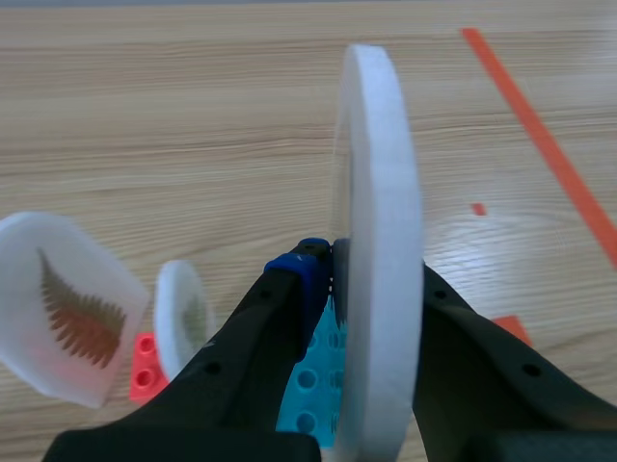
As seen in the photo, which lies farther from the camera: point (514, 331) or point (599, 201)? Tell me briefly. Probably point (599, 201).
0.15 m — is point (493, 137) closer than that to the camera? True or false? False
What's the depth to point (559, 146) (metres)? Tell me briefly. Somewhere near 0.308 m.
